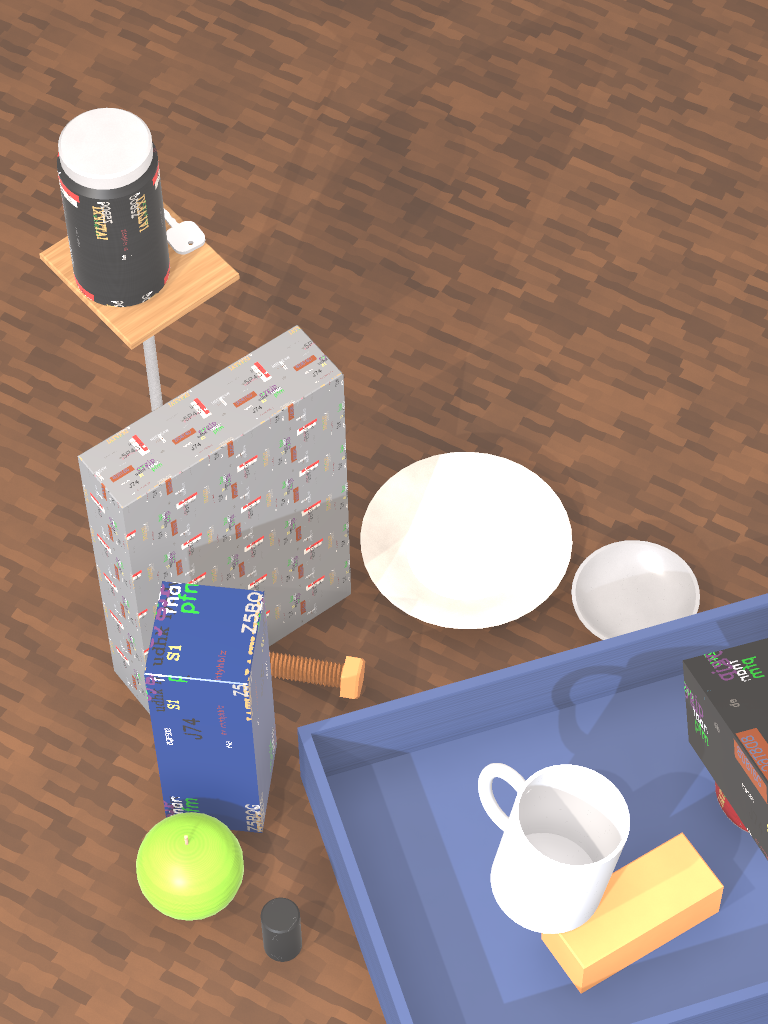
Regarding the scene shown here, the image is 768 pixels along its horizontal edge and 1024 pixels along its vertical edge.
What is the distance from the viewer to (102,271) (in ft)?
6.66

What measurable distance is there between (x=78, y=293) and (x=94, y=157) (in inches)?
5.91

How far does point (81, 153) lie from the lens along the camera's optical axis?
1960 millimetres

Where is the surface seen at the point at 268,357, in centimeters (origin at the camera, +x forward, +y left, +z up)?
(201.8, 8.1, 10.8)

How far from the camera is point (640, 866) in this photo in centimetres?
206.6

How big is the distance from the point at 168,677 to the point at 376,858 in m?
0.26

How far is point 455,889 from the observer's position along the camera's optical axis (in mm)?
2106

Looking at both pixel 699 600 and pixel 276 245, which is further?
pixel 276 245

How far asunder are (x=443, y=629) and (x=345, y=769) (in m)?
0.15

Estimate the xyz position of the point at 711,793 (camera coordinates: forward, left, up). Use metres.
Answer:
(2.148, -0.244, -0.209)

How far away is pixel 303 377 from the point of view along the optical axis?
2.01 m

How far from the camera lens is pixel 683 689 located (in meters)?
2.20

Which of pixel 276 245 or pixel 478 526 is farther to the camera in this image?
pixel 276 245

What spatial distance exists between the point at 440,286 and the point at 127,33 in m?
0.40

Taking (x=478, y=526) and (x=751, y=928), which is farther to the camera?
(x=478, y=526)

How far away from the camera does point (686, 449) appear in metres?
2.32

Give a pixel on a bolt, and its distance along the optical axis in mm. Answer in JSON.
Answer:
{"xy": [321, 672], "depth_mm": 2187}

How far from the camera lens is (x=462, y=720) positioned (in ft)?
7.07

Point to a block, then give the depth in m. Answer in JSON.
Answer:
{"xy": [639, 913], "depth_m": 2.046}
